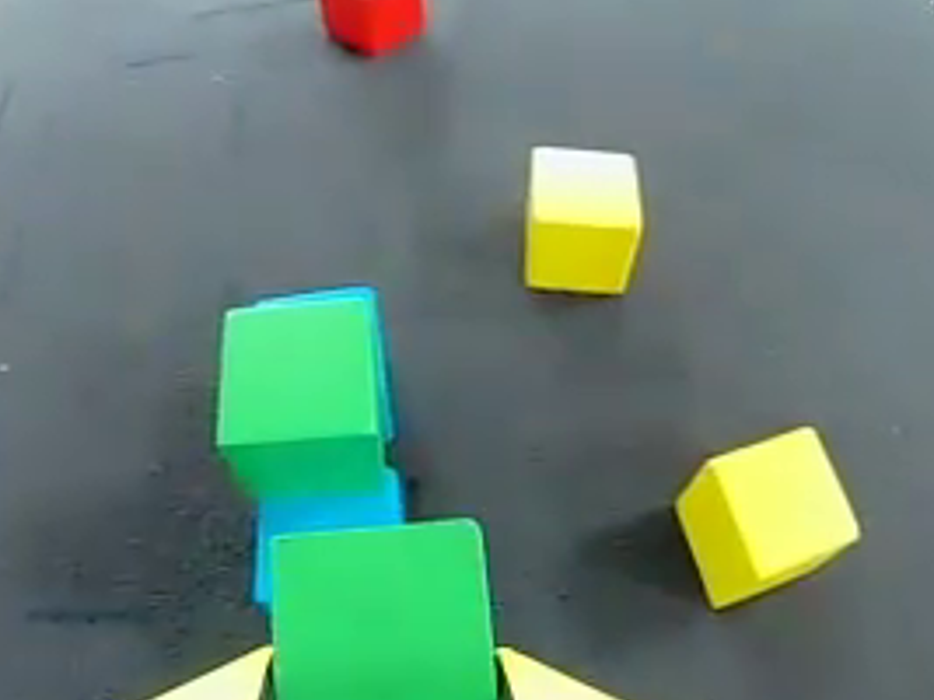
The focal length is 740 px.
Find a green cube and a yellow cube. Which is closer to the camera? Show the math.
Green cube: pixel (386, 652), depth ≈ 9.7 cm
Yellow cube: pixel (764, 512), depth ≈ 14.6 cm
Compare the depths: 9.7 < 14.6
Answer: green cube
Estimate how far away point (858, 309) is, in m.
0.206
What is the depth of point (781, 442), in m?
0.154
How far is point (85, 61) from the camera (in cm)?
30.2
